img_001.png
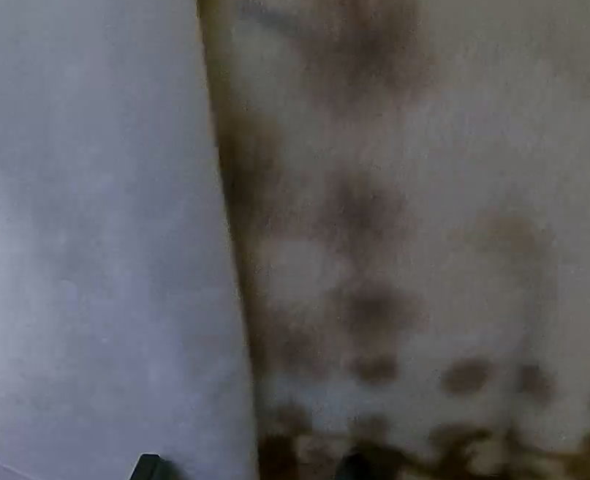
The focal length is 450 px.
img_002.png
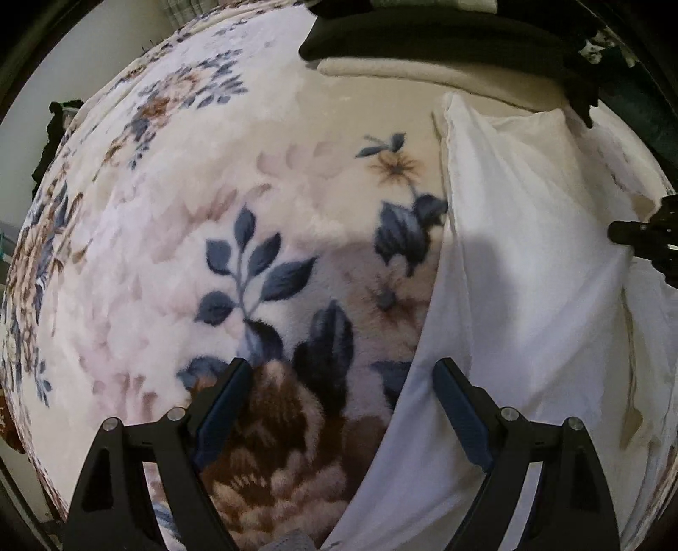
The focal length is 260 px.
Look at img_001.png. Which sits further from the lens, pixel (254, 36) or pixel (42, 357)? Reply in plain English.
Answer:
Between pixel (254, 36) and pixel (42, 357), the one that lies farther from the camera is pixel (42, 357).
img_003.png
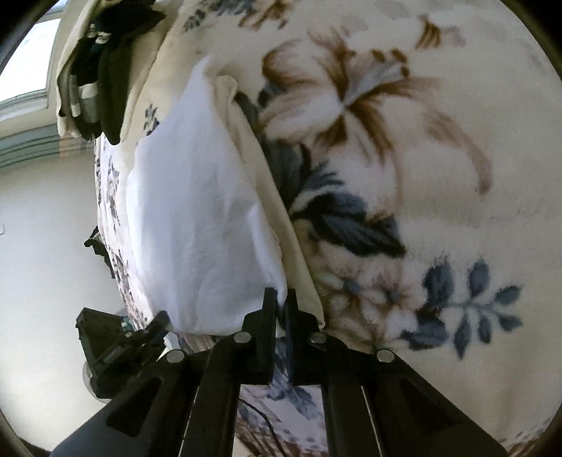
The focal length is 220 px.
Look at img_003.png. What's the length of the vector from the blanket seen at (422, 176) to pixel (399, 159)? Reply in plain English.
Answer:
The actual distance between the blanket seen at (422, 176) and pixel (399, 159) is close to 1.5 centimeters.
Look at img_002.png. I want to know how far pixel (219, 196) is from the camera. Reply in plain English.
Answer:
The distance from the camera to pixel (219, 196) is 14.4 centimeters.
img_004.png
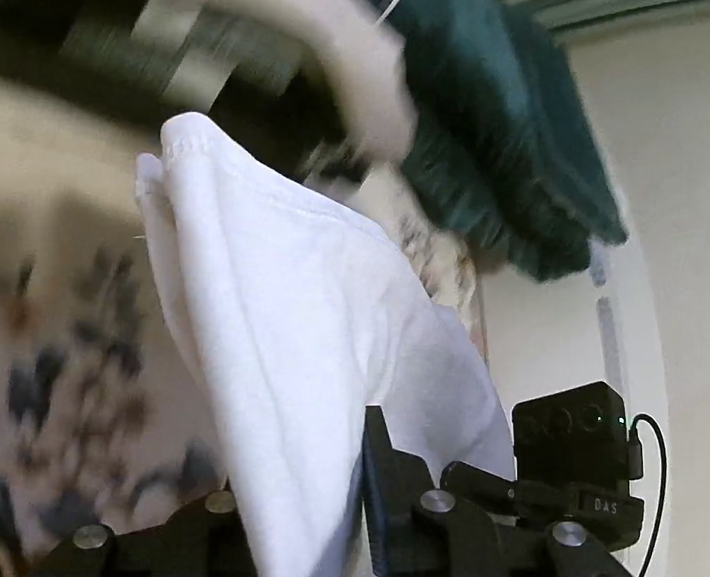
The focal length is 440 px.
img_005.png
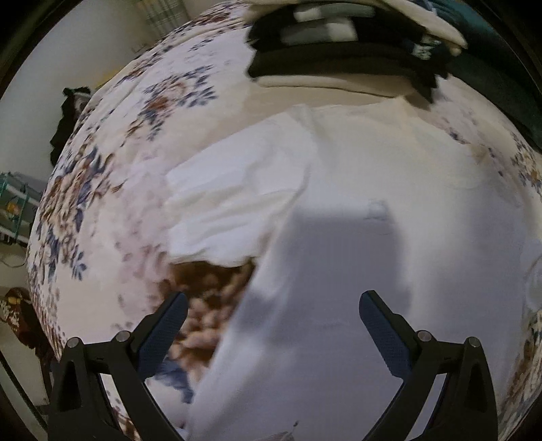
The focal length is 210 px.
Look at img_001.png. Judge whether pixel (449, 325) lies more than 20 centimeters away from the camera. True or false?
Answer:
false
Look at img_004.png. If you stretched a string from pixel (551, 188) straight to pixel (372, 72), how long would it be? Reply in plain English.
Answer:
The straight-line distance between pixel (551, 188) and pixel (372, 72) is 55.6 centimeters.
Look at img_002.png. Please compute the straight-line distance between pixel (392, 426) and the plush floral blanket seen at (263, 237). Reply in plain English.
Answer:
Straight-line distance, pixel (392, 426) to the plush floral blanket seen at (263, 237): 11.8 centimeters.
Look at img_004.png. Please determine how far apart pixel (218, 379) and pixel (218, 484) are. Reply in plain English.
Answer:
The straight-line distance between pixel (218, 379) and pixel (218, 484) is 26.9 centimeters.
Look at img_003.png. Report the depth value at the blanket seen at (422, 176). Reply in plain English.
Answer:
The range from the camera to the blanket seen at (422, 176) is 8.4 centimeters.
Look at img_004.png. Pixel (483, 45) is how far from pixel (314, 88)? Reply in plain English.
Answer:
The Euclidean distance from pixel (314, 88) to pixel (483, 45) measures 48.2 centimeters.
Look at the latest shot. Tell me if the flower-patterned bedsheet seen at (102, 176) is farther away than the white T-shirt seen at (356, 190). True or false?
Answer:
true
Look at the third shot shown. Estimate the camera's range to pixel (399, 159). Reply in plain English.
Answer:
From where the picture was taken, pixel (399, 159) is about 9.0 centimeters away.
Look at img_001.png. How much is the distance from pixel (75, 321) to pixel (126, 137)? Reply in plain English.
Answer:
The Euclidean distance from pixel (75, 321) to pixel (126, 137) measures 5.0 centimeters.
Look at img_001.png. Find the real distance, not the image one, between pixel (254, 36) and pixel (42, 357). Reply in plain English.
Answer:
As the crow flies, pixel (254, 36) to pixel (42, 357) is 10.2 centimeters.
